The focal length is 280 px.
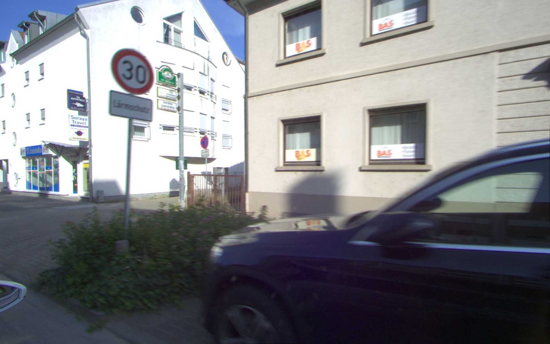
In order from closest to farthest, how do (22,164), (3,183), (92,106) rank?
(92,106)
(22,164)
(3,183)

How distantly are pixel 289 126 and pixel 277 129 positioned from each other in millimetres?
515

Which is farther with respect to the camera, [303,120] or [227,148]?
[227,148]

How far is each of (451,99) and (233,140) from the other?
18.7 metres

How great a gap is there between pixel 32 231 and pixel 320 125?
27.7 ft

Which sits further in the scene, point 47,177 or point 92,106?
point 47,177

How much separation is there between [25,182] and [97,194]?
9921 mm

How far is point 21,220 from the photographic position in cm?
943

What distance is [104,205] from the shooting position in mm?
13475

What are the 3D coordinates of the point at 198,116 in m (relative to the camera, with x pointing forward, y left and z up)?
(19.24, 5.28, 4.01)

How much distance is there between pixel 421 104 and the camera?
6.69m

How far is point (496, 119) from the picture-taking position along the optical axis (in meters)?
5.86

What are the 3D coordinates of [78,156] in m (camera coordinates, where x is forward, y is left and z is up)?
(16.95, 11.90, 1.17)

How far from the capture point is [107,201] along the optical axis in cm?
1456

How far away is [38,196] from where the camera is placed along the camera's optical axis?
54.1 feet

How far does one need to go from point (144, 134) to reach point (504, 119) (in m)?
16.7

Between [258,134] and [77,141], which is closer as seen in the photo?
[258,134]

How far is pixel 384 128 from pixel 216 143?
52.9ft

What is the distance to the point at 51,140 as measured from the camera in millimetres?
17040

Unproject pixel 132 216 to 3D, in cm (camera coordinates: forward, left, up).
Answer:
(1004, 510, -133)

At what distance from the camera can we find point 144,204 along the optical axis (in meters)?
13.4

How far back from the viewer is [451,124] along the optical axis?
6286 millimetres

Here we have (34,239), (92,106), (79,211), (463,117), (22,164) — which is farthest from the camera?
(22,164)
